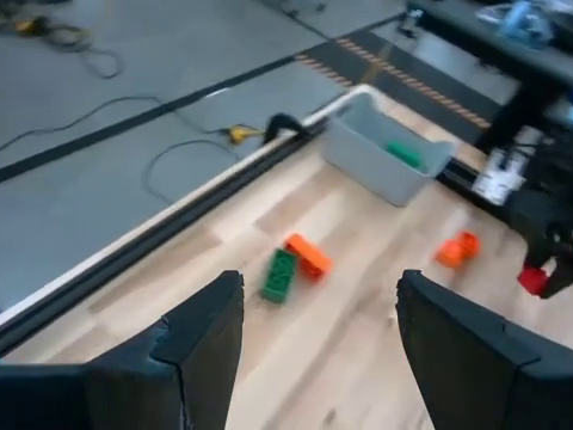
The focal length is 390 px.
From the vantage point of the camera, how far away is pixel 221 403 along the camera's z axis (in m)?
0.083

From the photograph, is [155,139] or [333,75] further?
[333,75]

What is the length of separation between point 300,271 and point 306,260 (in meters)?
0.024

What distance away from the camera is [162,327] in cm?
7.1

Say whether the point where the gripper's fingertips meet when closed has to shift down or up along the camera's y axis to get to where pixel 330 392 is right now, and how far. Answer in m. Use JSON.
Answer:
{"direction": "down", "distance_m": 0.170}

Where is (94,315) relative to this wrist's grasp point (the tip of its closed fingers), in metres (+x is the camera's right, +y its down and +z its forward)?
(-0.212, 0.086, 0.295)

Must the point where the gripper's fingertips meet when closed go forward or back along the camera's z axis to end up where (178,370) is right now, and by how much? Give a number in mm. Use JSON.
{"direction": "back", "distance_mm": 50}

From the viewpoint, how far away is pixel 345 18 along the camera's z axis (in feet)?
11.380

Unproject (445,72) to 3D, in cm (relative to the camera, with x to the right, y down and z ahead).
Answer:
(130.6, -116.9, 316.2)

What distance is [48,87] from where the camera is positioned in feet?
6.206

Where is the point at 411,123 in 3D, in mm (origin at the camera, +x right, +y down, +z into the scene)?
(263, -193, 816)

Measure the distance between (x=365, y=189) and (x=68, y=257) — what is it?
44.68 inches

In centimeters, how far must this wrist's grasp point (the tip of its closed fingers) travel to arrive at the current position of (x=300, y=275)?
39.8

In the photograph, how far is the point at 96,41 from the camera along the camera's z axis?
2.260m

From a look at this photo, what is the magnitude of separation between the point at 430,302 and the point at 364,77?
9.663ft

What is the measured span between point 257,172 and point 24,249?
112.6 cm

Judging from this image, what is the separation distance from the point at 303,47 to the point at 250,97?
0.890 m

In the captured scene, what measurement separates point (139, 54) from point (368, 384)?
2390 millimetres

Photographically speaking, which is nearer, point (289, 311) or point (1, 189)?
point (289, 311)

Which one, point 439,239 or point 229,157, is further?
point 229,157

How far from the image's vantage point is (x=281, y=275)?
0.473 meters

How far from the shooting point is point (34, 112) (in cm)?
175.0

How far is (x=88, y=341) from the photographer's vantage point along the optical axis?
1.268 ft

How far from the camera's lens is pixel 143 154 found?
1753mm

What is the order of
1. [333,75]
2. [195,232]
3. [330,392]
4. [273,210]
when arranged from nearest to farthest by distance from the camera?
[330,392] < [195,232] < [273,210] < [333,75]

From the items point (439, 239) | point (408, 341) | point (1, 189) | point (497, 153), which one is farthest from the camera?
point (1, 189)

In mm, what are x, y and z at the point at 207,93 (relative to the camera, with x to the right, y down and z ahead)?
(-448, -684, 2187)
